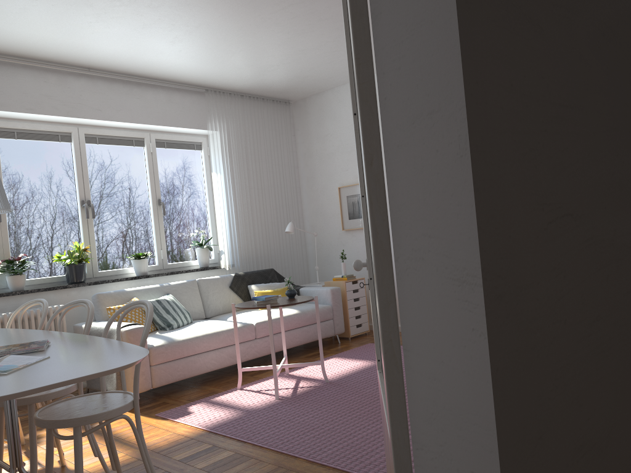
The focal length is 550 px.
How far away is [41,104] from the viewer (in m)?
4.80

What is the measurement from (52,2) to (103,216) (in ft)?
7.16

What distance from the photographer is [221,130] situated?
20.0 feet

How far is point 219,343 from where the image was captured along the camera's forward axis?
4.62 meters

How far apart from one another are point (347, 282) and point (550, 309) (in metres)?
5.67

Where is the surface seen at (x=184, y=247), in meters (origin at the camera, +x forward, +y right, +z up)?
(6.05, -1.45, -0.02)

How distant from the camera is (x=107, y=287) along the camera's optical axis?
5124mm

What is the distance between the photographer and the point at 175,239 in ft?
19.6

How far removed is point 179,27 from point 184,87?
4.85 feet

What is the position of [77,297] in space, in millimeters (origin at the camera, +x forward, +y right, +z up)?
(4917, -2143, -460)

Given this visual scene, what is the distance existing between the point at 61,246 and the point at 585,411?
16.9 ft

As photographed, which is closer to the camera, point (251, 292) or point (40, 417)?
point (40, 417)

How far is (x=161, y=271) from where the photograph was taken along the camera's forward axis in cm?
580

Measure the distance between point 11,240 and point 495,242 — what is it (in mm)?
5106

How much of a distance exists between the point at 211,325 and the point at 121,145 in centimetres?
217

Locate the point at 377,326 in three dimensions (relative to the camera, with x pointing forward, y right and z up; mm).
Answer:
(992, 112, -147)

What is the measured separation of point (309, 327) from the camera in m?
5.41

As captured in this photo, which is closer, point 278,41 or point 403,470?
point 403,470

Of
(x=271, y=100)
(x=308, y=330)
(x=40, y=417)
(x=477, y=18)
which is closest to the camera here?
(x=477, y=18)

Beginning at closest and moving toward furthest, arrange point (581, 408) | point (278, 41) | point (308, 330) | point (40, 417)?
point (581, 408)
point (40, 417)
point (278, 41)
point (308, 330)

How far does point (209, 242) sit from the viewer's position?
630 centimetres

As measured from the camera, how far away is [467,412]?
546mm

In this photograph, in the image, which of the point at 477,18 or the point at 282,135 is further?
the point at 282,135
